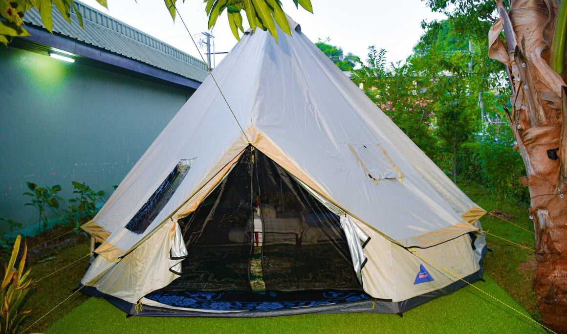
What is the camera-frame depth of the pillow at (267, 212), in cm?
338.1
